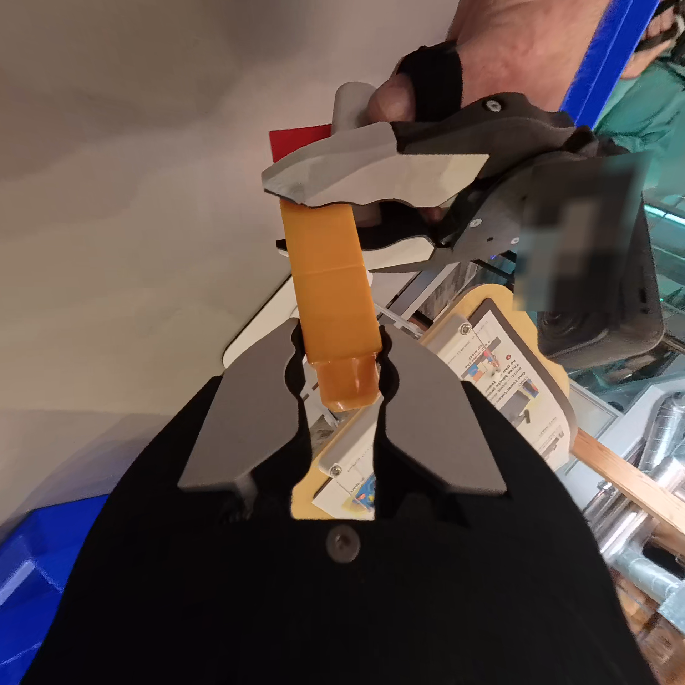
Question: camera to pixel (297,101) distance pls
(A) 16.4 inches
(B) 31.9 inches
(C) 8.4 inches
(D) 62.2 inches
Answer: C

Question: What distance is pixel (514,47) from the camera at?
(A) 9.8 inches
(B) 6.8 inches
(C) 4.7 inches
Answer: C

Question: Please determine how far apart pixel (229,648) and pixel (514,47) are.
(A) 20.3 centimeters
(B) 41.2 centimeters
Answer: A

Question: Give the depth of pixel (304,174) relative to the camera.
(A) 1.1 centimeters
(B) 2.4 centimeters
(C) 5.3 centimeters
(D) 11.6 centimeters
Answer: D

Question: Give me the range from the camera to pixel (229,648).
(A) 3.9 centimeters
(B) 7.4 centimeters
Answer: A

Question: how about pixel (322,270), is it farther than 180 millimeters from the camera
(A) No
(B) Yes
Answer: A

